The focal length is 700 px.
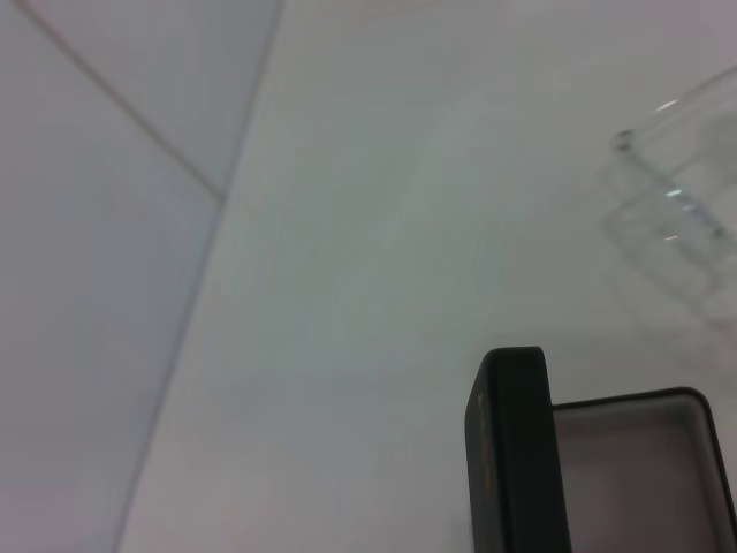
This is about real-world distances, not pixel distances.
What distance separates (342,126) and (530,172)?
0.523ft

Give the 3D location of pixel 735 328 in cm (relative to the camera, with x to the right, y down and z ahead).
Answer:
(15.2, 2.0, 28.9)

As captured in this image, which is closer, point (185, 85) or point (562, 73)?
point (562, 73)

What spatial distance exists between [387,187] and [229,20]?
22.2cm

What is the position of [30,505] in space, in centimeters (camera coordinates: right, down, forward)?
(-15.9, 10.9, 34.1)

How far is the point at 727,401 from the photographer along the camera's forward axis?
0.900 feet

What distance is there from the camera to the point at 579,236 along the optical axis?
349mm

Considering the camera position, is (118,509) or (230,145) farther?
(230,145)

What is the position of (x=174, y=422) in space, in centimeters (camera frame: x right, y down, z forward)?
(-11.0, 8.4, 41.7)

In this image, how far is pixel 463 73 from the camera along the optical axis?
0.47 m

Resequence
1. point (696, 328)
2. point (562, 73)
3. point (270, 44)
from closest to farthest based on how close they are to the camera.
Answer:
point (696, 328)
point (562, 73)
point (270, 44)

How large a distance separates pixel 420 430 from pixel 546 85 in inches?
8.74

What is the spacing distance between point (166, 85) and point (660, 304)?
13.41 inches

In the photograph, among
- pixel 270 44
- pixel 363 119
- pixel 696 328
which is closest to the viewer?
pixel 696 328

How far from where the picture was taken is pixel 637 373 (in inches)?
11.72

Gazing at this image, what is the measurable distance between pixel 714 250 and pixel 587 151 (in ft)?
0.30

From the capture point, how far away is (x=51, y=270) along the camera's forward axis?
37.0 centimetres

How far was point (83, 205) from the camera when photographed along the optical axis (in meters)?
0.40

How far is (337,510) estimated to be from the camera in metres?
0.33

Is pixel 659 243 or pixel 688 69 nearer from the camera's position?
pixel 659 243

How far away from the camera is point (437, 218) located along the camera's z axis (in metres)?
0.40

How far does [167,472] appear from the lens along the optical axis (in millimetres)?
398
